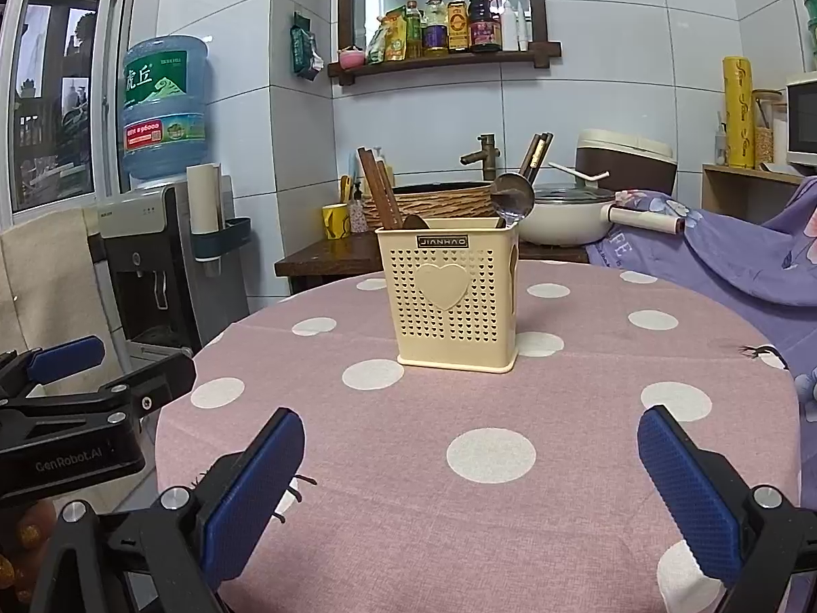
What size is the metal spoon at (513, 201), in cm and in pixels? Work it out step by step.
Physical size ≈ 5.0 cm
Edge pixels: (505, 173), (519, 221)
Size in the image = √((519 − 505)² + (221 − 173)²) = 50 px
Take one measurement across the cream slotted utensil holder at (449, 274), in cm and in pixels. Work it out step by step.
Physical size ≈ 13.6 cm
Edge pixels: (388, 297), (514, 294)
Size in the image = √((514 − 388)² + (297 − 294)²) = 126 px
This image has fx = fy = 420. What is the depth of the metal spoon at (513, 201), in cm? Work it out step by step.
Distance = focal length × physical size ÷ size in the image = 420 × 5.0 ÷ 50 = 42.0 cm
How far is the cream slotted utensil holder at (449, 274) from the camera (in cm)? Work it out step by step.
Distance = focal length × physical size ÷ size in the image = 420 × 13.6 ÷ 126 = 45.3 cm
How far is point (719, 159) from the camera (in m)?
1.195
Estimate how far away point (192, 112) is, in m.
0.858
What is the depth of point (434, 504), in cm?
26.5
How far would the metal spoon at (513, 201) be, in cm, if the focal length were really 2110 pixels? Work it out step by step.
Distance = focal length × physical size ÷ size in the image = 2110 × 5.0 ÷ 50 = 211.0 cm
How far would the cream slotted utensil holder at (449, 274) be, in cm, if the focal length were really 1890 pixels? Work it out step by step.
Distance = focal length × physical size ÷ size in the image = 1890 × 13.6 ÷ 126 = 204.0 cm
